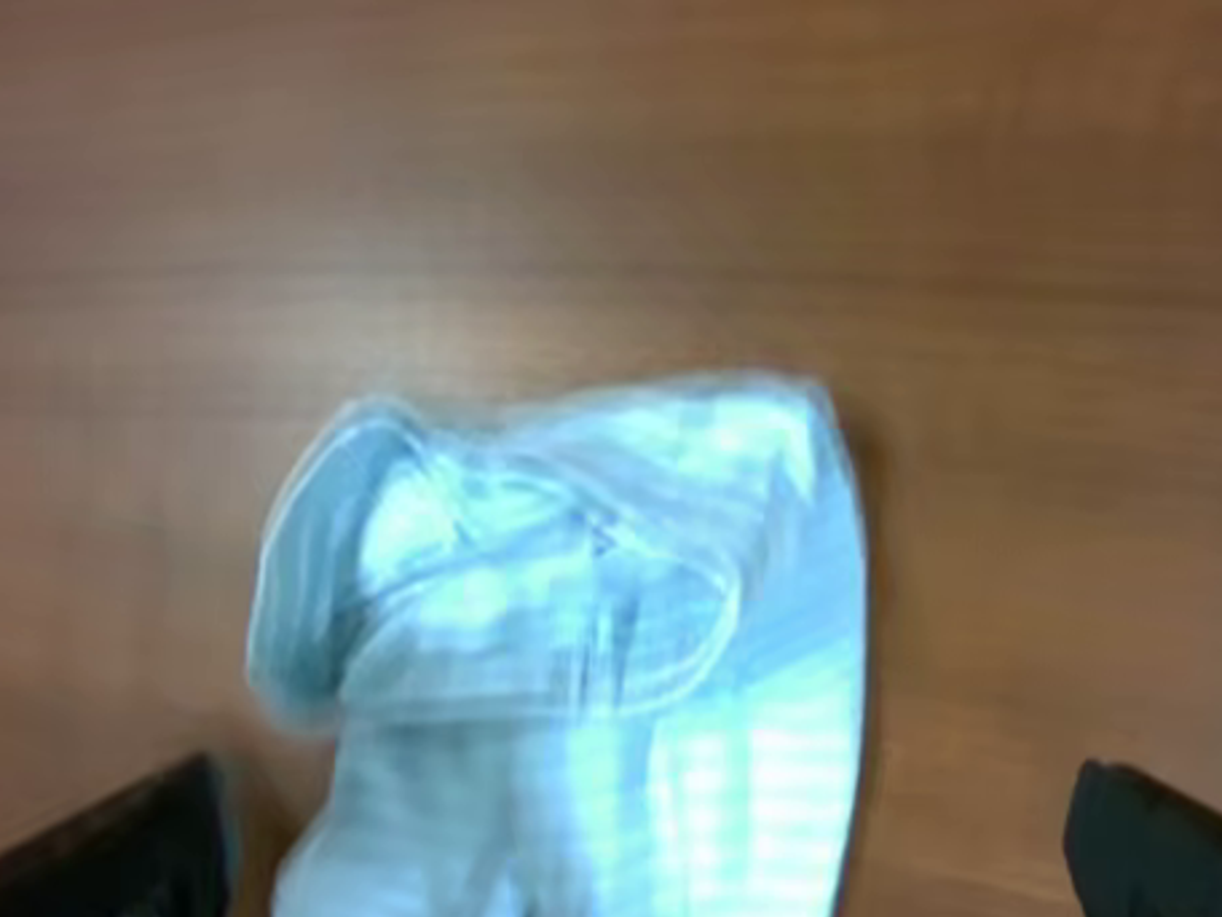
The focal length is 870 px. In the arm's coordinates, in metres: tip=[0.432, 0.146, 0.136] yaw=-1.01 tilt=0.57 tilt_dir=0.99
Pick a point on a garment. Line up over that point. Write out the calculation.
Garment: pixel (556, 615)
Spot straight below the gripper: (810, 652)
Error right in the image: about -0.075 m
Error up in the image: about 0.008 m
Image right, in the arm's axes = (cos(yaw), sin(yaw)) = (cos(-1.01), sin(-1.01)) = (0.532, -0.847)
Image up, in the arm's axes = (-sin(yaw), cos(yaw)) = (0.847, 0.532)
Move = error right * image right + error up * image up = -0.075 * (0.532, -0.847) + 0.008 * (0.847, 0.532) = (-0.033, 0.068) m
New position = tip + move = (0.432, 0.146) + (-0.033, 0.068) = (0.399, 0.214) m
Length of the move = sqrt((-0.033)^2 + 0.068^2) = 0.076 m
Lined up before moving (within 0.02 m)? 0.076 >= 0.02, so no
